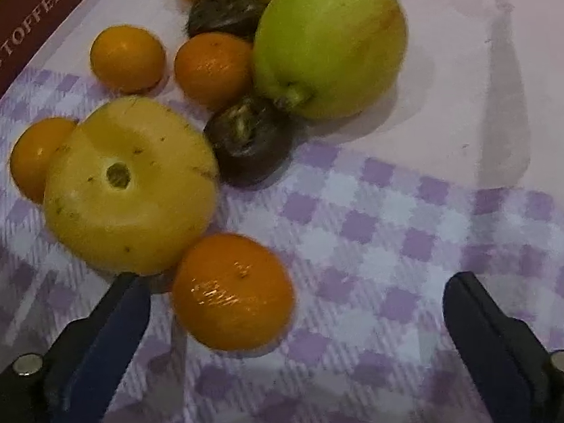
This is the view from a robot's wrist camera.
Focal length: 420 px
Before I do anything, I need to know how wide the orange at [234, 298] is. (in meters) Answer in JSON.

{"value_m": 0.040}

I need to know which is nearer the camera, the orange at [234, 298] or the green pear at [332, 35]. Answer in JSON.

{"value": "orange"}

